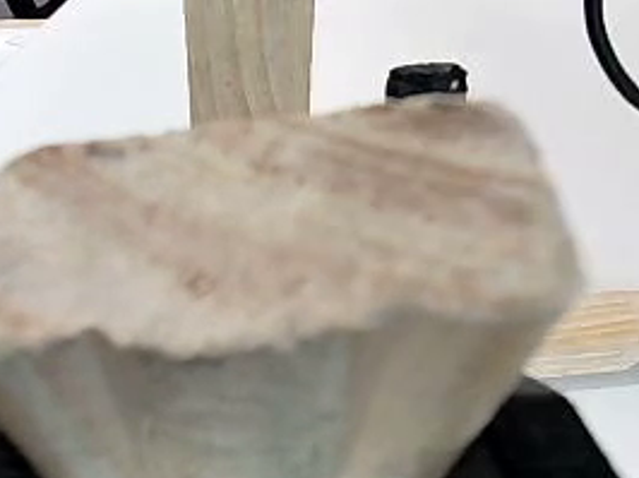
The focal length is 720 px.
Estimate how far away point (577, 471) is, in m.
0.065
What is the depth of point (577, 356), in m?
0.285
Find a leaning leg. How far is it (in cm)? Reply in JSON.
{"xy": [265, 339], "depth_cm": 5.4}
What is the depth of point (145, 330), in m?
0.055
